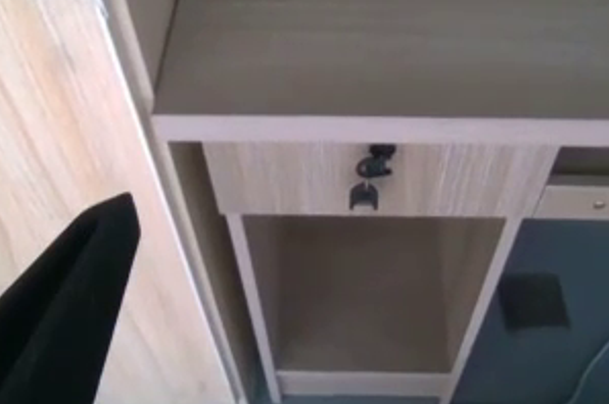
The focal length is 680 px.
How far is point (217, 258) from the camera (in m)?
0.761
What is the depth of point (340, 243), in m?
1.145
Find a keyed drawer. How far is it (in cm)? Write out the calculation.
Pixel: (303, 178)
Opposite edges: (213, 179), (544, 179)
Apparent size = 544 - 213 = 331 px
Real size ≈ 29.2 cm
Distance from the camera = focal length × real size / apparent size = 680 × 29.2 / 331 = 60.0 cm
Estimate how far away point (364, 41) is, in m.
0.557
